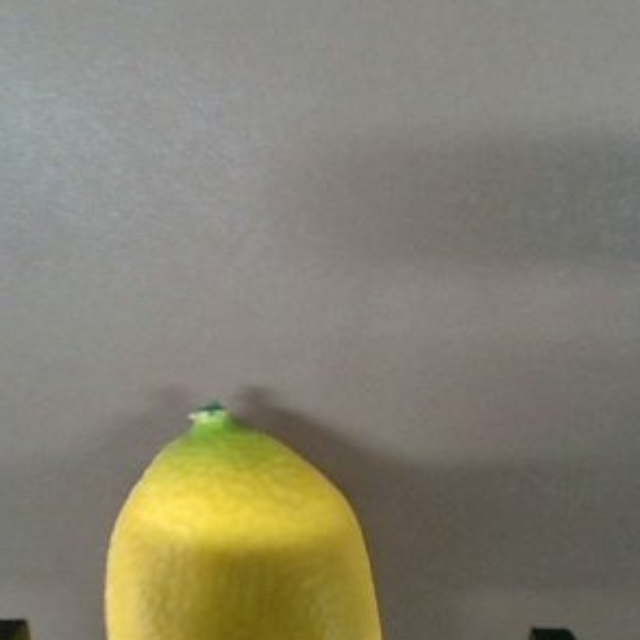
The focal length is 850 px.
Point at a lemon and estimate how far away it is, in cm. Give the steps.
Position in the image: (242, 612)
Endpoints: (107, 625), (371, 581)
Size in pixels = √((371 - 107)² + (625 - 581)²) = 268 px
True size ≈ 5.9 cm
Depth = focal length · true size / size in pixels = 850 · 5.9 / 268 = 18.7 cm
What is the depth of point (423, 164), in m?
0.21
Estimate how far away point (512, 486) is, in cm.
22.3
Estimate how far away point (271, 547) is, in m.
0.18
